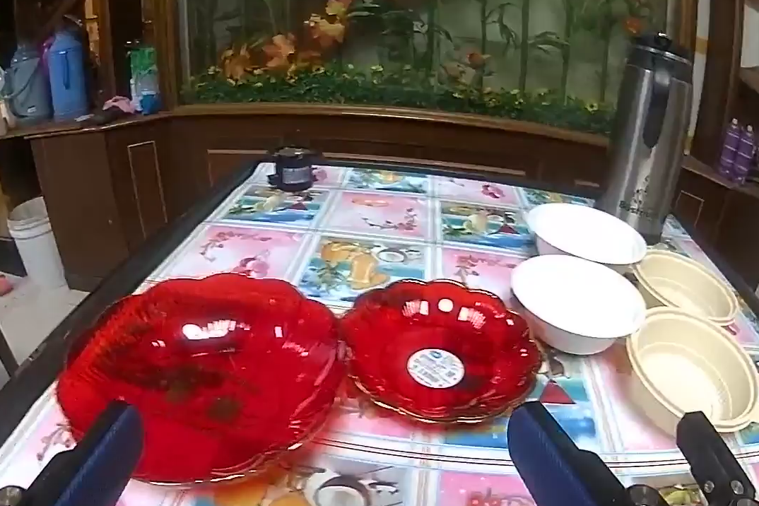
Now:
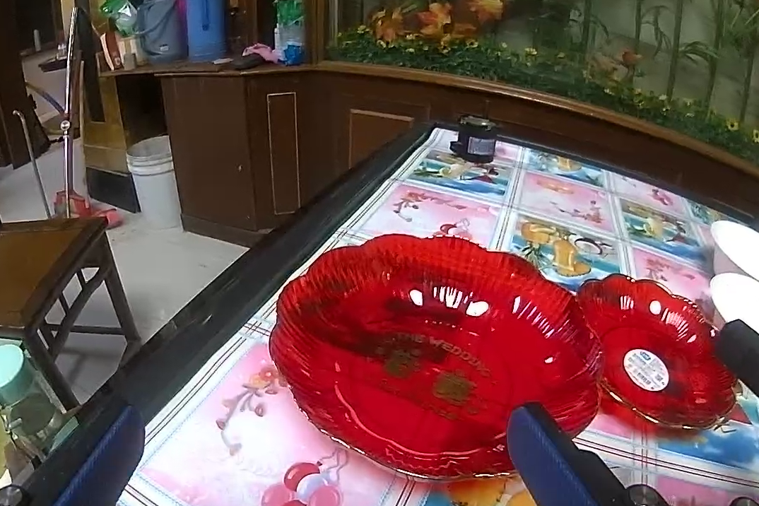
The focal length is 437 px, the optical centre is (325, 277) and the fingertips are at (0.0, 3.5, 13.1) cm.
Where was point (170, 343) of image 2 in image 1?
[7, 396]
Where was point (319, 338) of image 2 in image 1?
[109, 379]
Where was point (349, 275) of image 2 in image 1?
[132, 322]
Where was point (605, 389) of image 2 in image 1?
[376, 392]
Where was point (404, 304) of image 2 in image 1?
[183, 339]
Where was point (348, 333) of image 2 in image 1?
[136, 371]
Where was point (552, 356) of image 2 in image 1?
[312, 369]
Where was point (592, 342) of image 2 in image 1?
[340, 351]
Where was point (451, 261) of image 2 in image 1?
[223, 295]
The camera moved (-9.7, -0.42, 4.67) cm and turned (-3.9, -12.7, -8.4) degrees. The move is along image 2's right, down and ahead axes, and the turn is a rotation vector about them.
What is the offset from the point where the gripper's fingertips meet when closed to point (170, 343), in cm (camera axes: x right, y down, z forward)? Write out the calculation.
Match in image 1: (7, 396)
Lens distortion: too large to triangulate
Depth ~ 29.3 cm
Right of the camera ~ -11.0 cm
Down from the camera ~ 4.6 cm
From the fingertips = (right, down, depth) - fingertips = (-11.0, 4.6, 29.3) - (0.0, 3.5, 13.1) = (-11.0, 1.1, 16.2) cm
Between the fingers? no
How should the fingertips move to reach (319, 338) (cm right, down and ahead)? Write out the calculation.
Match in image 1: (109, 379)
Lens distortion: too large to triangulate
Depth ~ 27.7 cm
Right of the camera = (x - centre x) * depth / focal length = (319 - 325) * 27.7 / 437 = -0.4 cm
Down from the camera = (y - centre y) * depth / focal length = (338 - 277) * 27.7 / 437 = 3.9 cm
From the fingertips = (right, down, depth) - fingertips = (-0.4, 3.9, 27.7) - (0.0, 3.5, 13.1) = (-0.4, 0.4, 14.6) cm
Between the fingers? no
